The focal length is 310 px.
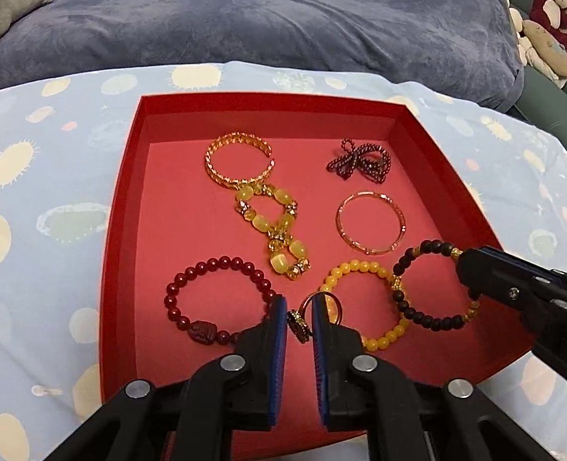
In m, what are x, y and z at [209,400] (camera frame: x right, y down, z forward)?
(-0.018, 0.040, 0.064)

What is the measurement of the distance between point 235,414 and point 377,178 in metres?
0.233

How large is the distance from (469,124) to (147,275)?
0.443 meters

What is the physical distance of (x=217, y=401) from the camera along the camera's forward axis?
0.064m

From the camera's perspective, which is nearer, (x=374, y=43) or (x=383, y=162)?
(x=383, y=162)

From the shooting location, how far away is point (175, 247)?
19.6 centimetres

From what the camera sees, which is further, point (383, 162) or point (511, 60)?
point (511, 60)

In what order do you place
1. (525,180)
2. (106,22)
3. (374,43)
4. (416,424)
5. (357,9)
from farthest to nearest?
(357,9) → (374,43) → (106,22) → (525,180) → (416,424)

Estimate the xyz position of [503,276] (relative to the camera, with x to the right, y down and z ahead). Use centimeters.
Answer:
(9.3, 2.0, 10.8)

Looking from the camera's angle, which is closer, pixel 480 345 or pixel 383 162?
pixel 480 345

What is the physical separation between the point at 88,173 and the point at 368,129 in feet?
0.855

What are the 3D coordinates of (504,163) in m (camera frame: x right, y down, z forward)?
(0.295, -0.088, 0.334)

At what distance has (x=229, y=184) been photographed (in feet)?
0.753

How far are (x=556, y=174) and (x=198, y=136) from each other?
1.776 ft

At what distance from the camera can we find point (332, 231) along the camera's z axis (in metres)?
0.225

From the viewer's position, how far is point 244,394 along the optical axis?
7.2 cm

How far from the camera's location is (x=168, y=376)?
149mm

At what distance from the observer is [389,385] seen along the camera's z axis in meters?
0.067

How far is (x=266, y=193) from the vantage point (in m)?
0.233

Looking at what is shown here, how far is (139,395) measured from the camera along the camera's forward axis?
0.065 meters

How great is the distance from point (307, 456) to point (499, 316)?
0.158 m

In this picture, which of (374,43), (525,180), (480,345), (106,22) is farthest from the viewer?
(374,43)

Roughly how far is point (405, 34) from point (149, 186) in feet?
2.938
